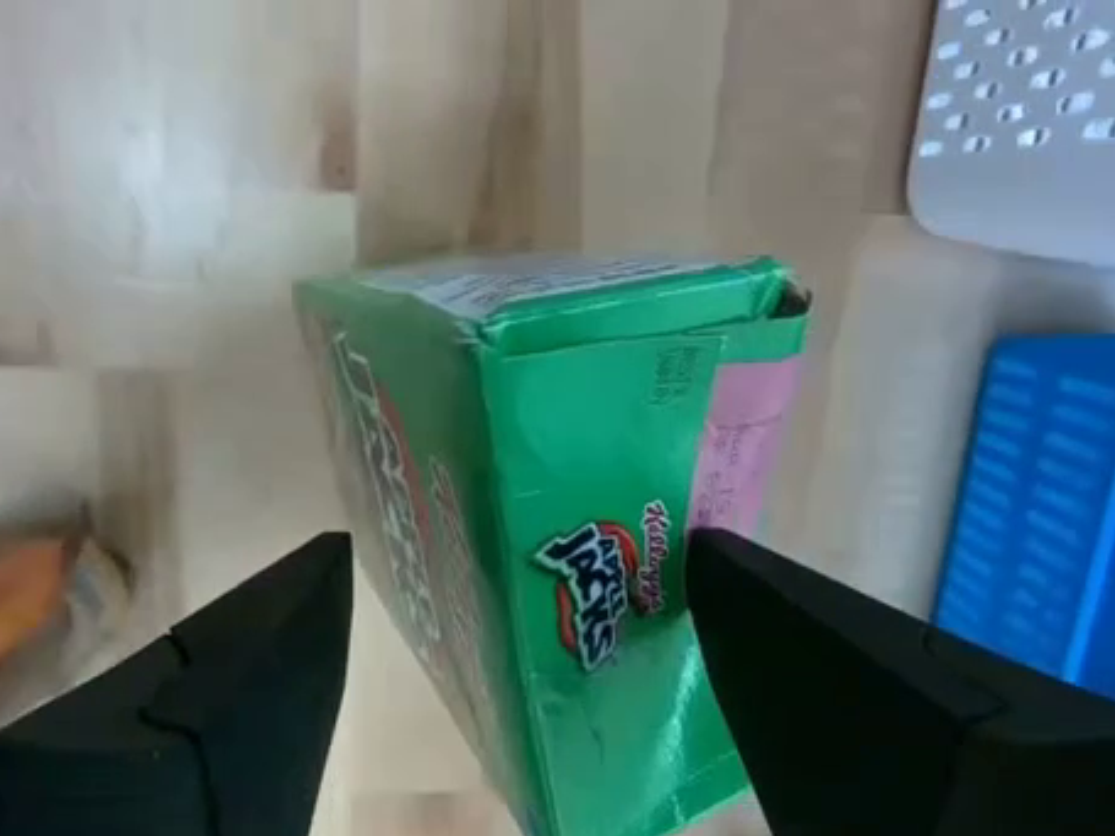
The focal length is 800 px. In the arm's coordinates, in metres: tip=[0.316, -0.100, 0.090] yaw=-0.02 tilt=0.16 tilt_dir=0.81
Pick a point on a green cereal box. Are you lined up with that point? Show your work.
Green cereal box: at (540, 589)
Going straight down, the gripper lands at: (541, 570)
Gap right in the image: about -0.003 m
Gap up in the image: about 0.004 m
Image right, in the arm's axes = (cos(yaw), sin(yaw)) = (cos(-0.02), sin(-0.02)) = (1.000, -0.020)
Image up, in the arm's axes = (-sin(yaw), cos(yaw)) = (0.020, 1.000)
Move = gap right * image right + gap up * image up = -0.003 * (1.000, -0.020) + 0.004 * (0.020, 1.000) = (-0.003, 0.004) m
New position = tip + move = (0.316, -0.100) + (-0.003, 0.004) = (0.313, -0.096) m
Length of the move = sqrt((-0.003)^2 + 0.004^2) = 0.005 m
Lined up (within 0.02 m)? 0.005 < 0.02, so yes
